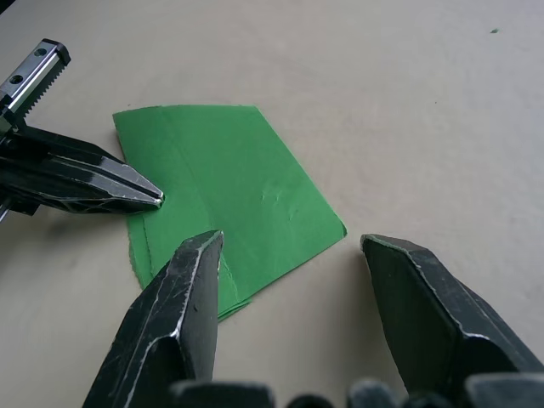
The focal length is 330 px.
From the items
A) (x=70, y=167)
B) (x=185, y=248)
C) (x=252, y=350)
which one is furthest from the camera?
(x=70, y=167)

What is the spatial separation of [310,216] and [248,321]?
41mm

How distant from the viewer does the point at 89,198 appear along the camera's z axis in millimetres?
138

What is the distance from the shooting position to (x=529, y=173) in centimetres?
10.6

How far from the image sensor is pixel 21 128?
14.7 cm

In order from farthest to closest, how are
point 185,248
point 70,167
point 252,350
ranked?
point 70,167 → point 252,350 → point 185,248

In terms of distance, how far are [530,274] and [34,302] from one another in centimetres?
18.8

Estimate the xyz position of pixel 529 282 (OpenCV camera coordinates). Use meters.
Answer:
(0.071, 0.022, 0.090)

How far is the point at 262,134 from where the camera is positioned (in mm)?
149

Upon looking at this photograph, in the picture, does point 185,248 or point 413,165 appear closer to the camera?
point 185,248

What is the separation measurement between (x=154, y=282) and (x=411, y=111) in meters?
0.12

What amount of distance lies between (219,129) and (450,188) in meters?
0.10

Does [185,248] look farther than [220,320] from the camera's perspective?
No

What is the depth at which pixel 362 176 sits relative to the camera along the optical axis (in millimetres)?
125

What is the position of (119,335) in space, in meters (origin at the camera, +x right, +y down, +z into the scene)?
(-0.028, 0.025, 0.061)

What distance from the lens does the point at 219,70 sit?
0.19 meters

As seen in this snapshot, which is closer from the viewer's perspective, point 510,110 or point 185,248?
point 185,248

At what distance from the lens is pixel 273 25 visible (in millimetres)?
198

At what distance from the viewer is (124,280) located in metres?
0.13

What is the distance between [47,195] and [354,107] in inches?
5.35

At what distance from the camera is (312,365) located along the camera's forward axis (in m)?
0.09

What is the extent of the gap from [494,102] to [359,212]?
6.8 centimetres

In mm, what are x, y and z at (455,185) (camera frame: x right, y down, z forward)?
(62, -5, 112)
